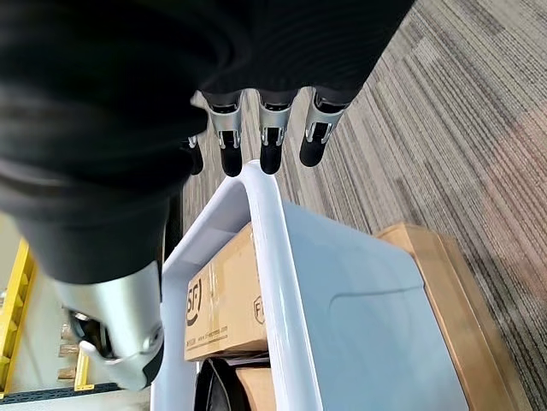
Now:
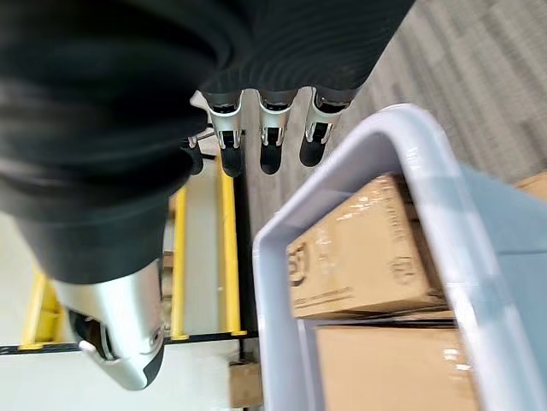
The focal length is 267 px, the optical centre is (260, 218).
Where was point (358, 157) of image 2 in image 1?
[231, 200]
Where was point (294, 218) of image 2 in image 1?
[189, 255]
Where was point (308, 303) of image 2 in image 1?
[196, 344]
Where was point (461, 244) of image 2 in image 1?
[283, 287]
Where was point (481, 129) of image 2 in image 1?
[369, 184]
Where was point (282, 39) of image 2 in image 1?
on the gripper
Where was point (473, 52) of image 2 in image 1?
[365, 120]
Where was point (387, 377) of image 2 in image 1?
out of view
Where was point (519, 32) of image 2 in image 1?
[398, 107]
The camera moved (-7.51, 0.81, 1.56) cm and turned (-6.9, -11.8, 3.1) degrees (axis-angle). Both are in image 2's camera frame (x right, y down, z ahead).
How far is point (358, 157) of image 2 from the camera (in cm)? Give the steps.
In image 1: (231, 200)
Lens distortion: small
With the camera's turn undone = (231, 200) rotated by (6.9, 11.8, -3.1) degrees = (284, 167)
Disparity in x = 284 − 358 = -74 px
Pixels from centre = 284 − 260 = 24 px
Depth = (focal length × move right − pixels from centre × move ahead) / disparity = (267 × (-7.51) − 24 × 1.56) / (-74) = (-2005.17 − 37.44) / (-74) = -2042.61 / (-74) = 27.6 cm
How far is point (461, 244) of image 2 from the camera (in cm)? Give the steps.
In image 1: (283, 287)
Lens distortion: small
With the camera's turn undone = (283, 287) rotated by (6.9, 11.8, -3.1) degrees = (342, 253)
Disparity in x = 342 − 461 = -119 px
Pixels from centre = 342 − 260 = 82 px
Depth = (focal length × move right − pixels from centre × move ahead) / disparity = (267 × (-7.51) − 82 × 1.56) / (-119) = (-2005.17 − 127.92) / (-119) = -2133.09 / (-119) = 17.9 cm
